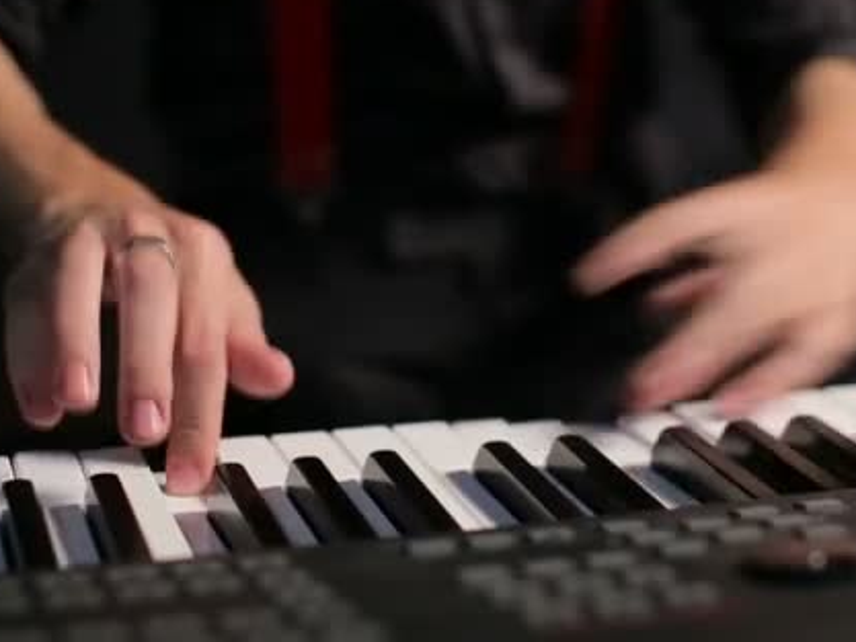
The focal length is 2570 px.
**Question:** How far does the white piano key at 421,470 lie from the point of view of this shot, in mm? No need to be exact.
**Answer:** 1175 mm

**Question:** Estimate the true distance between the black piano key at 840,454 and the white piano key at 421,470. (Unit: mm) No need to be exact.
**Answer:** 201 mm

